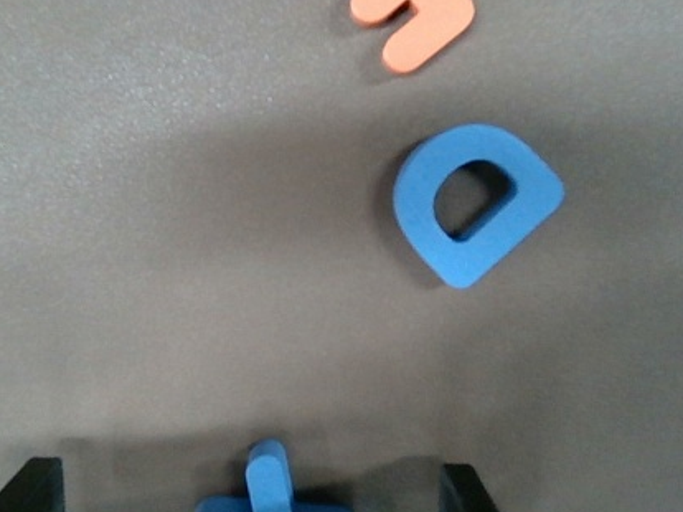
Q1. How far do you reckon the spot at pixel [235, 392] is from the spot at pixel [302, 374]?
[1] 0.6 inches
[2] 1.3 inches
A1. [1]

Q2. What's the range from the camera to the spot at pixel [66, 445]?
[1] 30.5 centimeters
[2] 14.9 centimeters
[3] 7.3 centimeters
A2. [2]

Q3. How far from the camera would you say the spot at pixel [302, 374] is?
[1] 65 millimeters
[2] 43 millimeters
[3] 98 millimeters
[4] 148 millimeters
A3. [4]

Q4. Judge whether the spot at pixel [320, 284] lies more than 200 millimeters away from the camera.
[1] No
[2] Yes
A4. [1]

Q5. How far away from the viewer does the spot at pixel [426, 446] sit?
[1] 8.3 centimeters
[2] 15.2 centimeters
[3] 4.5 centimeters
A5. [2]

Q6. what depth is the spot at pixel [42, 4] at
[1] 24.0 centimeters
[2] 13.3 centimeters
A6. [2]

